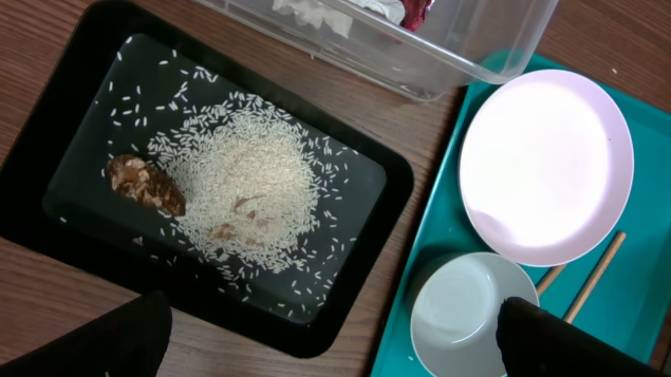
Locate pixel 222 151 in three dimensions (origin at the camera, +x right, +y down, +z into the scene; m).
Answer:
(-0.094, -0.031, 0.286)

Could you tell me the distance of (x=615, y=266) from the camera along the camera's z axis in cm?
36.8

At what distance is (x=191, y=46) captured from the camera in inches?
10.51

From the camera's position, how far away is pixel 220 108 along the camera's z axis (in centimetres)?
28.5

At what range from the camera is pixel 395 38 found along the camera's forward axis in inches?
8.27

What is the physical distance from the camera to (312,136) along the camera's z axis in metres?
0.301

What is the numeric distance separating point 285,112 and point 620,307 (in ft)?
1.362

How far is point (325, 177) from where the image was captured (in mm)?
306

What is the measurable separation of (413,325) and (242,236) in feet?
0.572

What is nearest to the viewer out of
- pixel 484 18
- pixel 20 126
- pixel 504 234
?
pixel 20 126

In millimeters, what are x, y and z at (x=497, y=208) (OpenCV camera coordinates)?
(158, 20, 334)

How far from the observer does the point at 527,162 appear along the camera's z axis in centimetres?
33.6

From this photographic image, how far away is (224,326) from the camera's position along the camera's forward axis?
0.274m

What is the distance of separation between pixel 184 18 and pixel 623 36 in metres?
0.427

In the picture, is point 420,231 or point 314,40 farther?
point 420,231

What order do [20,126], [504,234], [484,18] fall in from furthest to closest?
[504,234]
[484,18]
[20,126]

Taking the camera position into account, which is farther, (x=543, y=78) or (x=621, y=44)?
(x=621, y=44)

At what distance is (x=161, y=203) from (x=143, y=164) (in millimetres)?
34

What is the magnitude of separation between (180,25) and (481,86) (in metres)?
0.270

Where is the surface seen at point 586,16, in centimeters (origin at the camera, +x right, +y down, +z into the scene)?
(25.3, -17.3, 34.1)

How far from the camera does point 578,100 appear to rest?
0.333 meters

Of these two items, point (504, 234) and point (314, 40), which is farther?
point (504, 234)

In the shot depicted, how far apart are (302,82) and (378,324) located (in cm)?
23.6
